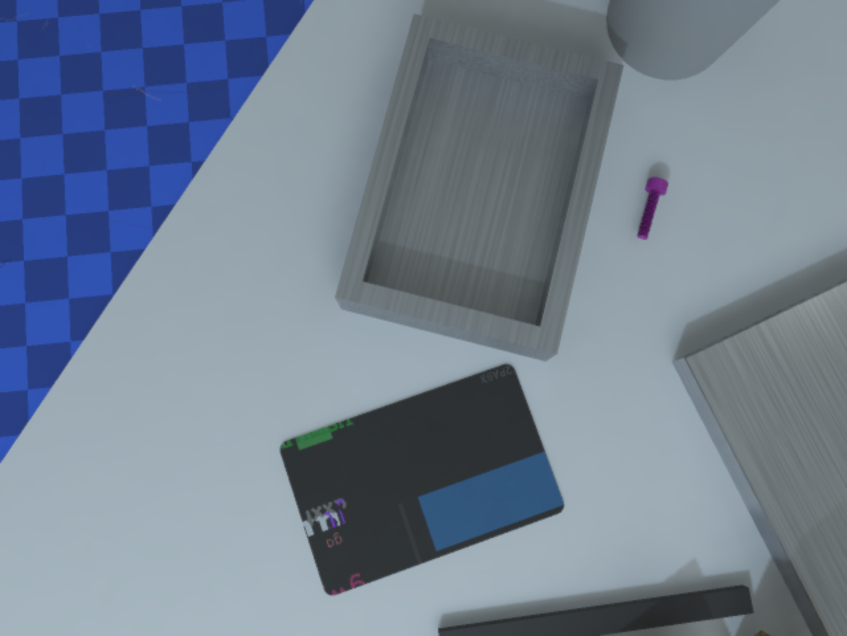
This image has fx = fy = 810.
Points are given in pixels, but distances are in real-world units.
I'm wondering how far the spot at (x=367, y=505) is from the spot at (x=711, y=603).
4.7 inches
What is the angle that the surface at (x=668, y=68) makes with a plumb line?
5 degrees
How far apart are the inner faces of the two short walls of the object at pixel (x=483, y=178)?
3.5 inches
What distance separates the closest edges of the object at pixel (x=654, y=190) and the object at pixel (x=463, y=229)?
0.8 inches
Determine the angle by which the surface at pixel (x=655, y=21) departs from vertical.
5 degrees
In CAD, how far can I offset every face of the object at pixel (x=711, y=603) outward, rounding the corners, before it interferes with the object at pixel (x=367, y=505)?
0.8 inches
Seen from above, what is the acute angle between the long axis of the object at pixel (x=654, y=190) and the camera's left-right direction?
72 degrees
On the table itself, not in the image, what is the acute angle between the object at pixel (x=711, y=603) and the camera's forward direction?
78 degrees
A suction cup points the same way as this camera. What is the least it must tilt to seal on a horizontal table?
9 degrees
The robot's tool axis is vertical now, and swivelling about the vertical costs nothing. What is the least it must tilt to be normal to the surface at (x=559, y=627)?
0 degrees
